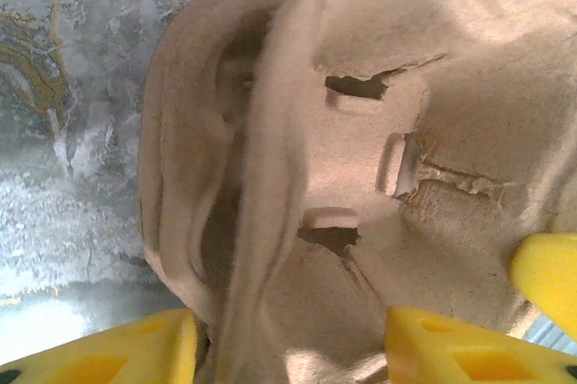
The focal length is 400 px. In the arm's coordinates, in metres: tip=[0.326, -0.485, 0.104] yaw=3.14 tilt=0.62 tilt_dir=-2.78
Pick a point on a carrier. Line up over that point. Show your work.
Carrier: pixel (379, 139)
Where the gripper would land: (176, 229)
Gap right in the picture ≈ 0.057 m
Gap up in the picture ≈ 0.037 m
Picture right, in the arm's axes = (cos(yaw), sin(yaw)) = (cos(3.14), sin(3.14)) = (-1.000, 0.002)
Picture up, in the arm's axes = (-sin(yaw), cos(yaw)) = (-0.002, -1.000)
Move = gap right × picture right + gap up × picture up = 0.057 × (-1.000, 0.002) + 0.037 × (-0.002, -1.000) = (-0.057, -0.037) m
Goal = tip + move = (0.326, -0.485) + (-0.057, -0.037) = (0.269, -0.522) m
Length of the move = √((-0.057)² + (-0.037)²) = 0.068 m
Lined up already (within 0.02 m)? 0.068 ≥ 0.02, so no
